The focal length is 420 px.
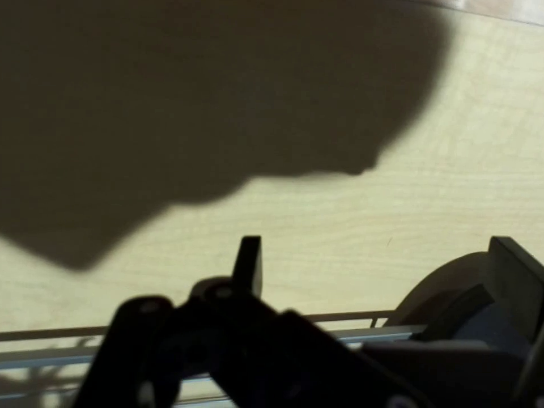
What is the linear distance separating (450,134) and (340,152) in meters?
0.069

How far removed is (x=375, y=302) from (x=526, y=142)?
15.7cm

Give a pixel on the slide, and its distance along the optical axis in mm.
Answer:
(487,323), 286 mm

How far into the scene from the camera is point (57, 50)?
0.625ft

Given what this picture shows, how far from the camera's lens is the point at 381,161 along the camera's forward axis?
24.9 centimetres

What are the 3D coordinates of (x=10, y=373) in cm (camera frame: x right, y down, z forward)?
(-18.4, 12.0, 30.4)

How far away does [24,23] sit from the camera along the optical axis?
18.3cm

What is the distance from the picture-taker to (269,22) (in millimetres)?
196

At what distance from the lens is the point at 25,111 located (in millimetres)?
204

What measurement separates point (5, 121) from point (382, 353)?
7.99 inches

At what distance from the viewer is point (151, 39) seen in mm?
193

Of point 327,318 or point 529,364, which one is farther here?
point 327,318

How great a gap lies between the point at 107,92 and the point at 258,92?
0.238 ft

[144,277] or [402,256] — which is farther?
[402,256]

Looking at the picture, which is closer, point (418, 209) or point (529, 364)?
point (529, 364)

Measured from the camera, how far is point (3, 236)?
9.49 inches

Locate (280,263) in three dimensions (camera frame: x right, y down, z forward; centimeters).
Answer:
(0.6, 4.1, 28.5)

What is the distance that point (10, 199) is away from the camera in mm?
229
